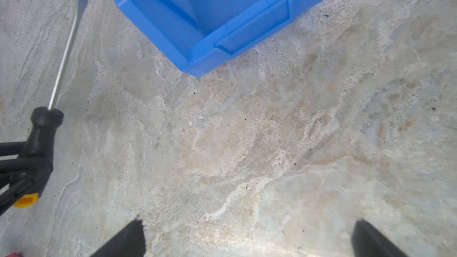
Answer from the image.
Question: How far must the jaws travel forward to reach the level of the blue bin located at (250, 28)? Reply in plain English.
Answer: The forward distance from the fingertips along the gripper's pointing direction to the blue bin is 134 millimetres.

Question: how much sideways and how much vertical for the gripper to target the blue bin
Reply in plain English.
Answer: The end effector points straight at the blue bin after shifting 6 millimetres to the left and 63 millimetres up.

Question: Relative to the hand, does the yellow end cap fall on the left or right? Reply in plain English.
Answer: Compared with the jaws, the yellow end cap is off to the left.

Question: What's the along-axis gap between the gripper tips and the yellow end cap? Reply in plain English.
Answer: Along the tool axis, the yellow end cap sits beyond the tool tip by 74 millimetres.

